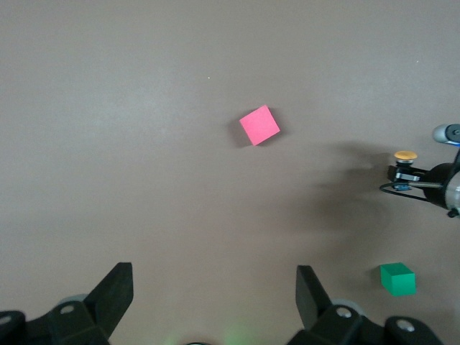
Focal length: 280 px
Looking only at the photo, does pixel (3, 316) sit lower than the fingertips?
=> Yep
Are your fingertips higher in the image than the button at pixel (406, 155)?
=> Nope
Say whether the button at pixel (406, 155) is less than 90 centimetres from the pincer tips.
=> Yep
